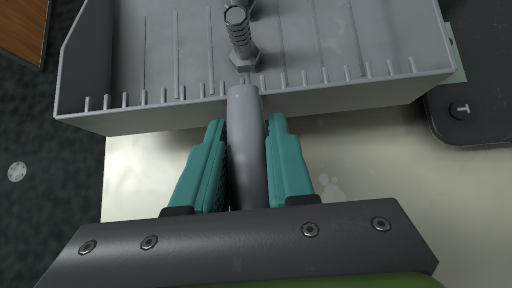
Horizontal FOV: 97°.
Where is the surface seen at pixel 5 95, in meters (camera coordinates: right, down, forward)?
(-1.462, -0.283, 1.342)

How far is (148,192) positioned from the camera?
222mm

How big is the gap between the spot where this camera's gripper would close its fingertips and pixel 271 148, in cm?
4.4

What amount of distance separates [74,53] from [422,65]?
242 mm

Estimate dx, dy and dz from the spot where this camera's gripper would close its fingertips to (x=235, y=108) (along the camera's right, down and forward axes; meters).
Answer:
(-0.007, -0.014, -0.022)

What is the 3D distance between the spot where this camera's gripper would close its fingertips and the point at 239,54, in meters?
0.064

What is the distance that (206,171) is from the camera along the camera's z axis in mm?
102

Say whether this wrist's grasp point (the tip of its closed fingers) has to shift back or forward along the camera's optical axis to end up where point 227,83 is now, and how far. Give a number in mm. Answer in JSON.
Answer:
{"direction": "forward", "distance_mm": 36}

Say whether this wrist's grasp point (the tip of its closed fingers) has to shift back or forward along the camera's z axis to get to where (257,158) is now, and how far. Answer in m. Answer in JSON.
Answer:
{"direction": "back", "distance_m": 0.032}

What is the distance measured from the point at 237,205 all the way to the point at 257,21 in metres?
0.160

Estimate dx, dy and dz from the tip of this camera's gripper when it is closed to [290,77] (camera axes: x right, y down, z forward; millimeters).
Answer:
(32, -47, 32)

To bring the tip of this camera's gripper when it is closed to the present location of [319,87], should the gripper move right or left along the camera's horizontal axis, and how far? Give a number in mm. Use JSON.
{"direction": "right", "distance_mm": 41}

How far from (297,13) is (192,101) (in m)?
0.127

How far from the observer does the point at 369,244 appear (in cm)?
5.4

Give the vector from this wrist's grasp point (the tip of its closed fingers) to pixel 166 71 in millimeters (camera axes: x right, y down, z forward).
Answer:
(-72, -56, 43)

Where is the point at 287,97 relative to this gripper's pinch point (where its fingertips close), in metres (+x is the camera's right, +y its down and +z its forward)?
(0.024, -0.023, -0.011)

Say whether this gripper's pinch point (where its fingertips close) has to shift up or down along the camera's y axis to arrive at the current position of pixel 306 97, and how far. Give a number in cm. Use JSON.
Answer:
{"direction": "up", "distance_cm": 2.3}

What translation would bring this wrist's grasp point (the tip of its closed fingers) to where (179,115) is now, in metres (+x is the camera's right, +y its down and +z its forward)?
(-0.048, -0.013, 0.003)

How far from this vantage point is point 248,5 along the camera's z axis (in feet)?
0.625

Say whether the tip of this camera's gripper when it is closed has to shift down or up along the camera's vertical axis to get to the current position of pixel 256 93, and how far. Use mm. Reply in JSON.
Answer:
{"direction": "up", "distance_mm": 23}
